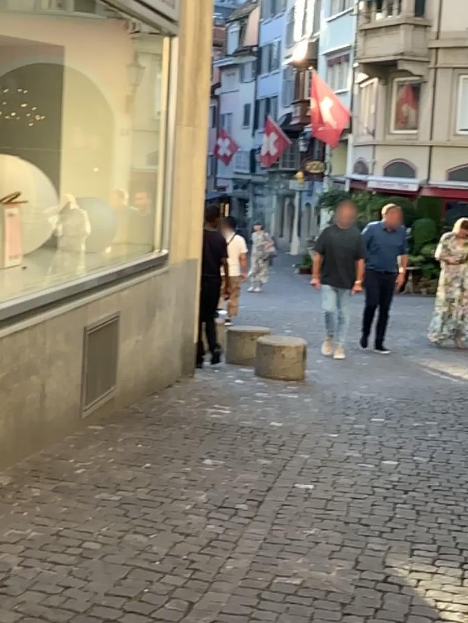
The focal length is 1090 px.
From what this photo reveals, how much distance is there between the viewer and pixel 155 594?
13.3 feet

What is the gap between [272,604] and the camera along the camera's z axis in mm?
4053

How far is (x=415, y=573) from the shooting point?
14.8 feet

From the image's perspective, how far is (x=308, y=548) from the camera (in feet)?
15.6
